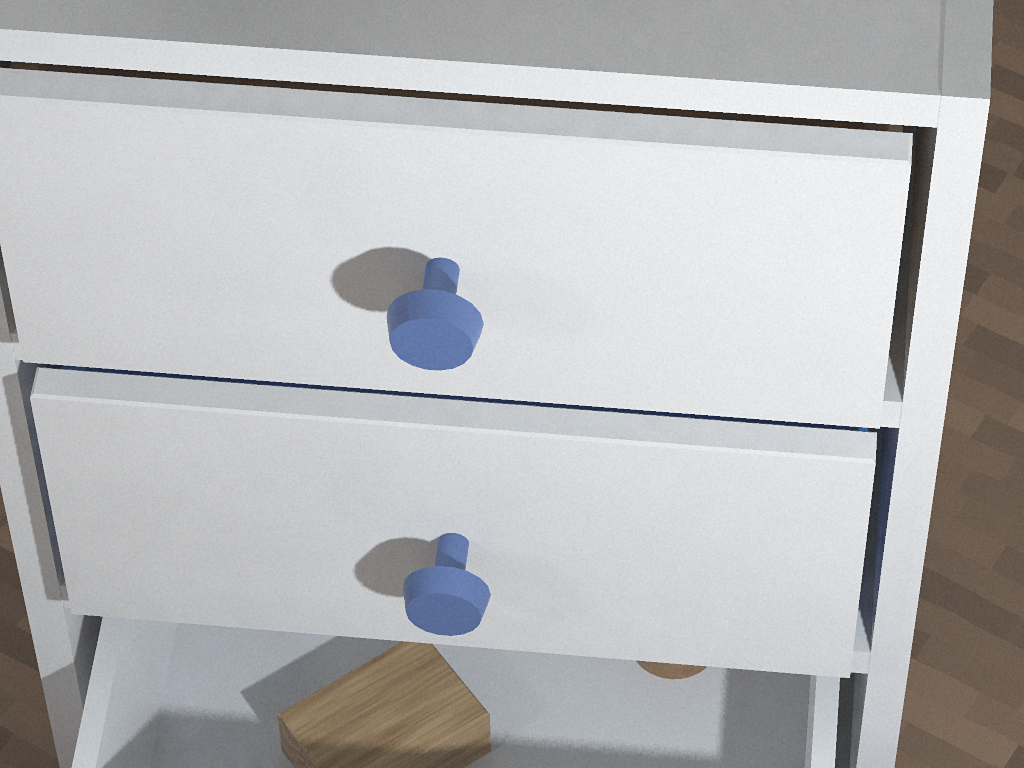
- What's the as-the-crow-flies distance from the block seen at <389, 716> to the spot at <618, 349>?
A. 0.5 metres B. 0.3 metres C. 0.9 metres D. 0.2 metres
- B
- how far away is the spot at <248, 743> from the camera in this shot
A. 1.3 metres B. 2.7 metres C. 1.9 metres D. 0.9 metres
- A
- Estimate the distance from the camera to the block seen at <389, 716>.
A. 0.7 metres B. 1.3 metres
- B
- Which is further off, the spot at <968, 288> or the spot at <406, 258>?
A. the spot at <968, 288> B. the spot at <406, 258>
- A
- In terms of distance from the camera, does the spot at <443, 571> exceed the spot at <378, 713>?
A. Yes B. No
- B
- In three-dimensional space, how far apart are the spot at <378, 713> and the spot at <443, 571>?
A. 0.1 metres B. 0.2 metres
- B
